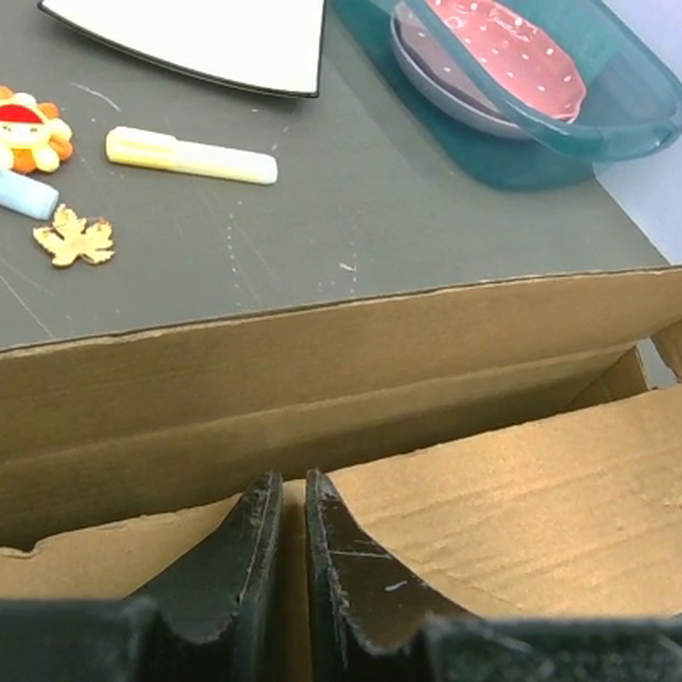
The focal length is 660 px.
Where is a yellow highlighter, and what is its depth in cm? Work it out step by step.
Location: (134, 147)
Edges: (108, 142), (277, 171)
Size in the image = sqrt((277 - 108)^2 + (171 - 142)^2) = 171 px
Physical size: about 11.8 cm
Distance from the camera = focal length * physical size / size in the image = 660 * 11.8 / 171 = 45.5 cm
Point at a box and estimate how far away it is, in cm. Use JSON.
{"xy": [573, 490], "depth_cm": 17.5}
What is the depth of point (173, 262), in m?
0.41
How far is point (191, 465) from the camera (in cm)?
17.1
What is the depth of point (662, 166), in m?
0.62
